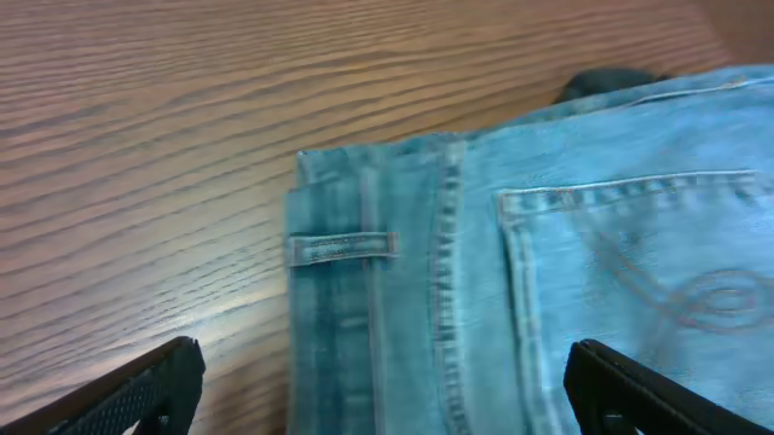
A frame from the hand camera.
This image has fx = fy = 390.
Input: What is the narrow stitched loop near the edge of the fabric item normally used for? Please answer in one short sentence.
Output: It is normally used to hold a belt in place.
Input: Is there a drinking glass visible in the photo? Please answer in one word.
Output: No
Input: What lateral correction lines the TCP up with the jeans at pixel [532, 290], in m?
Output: From here, 0.069 m right.
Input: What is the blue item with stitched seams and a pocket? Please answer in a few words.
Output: A pair of jeans
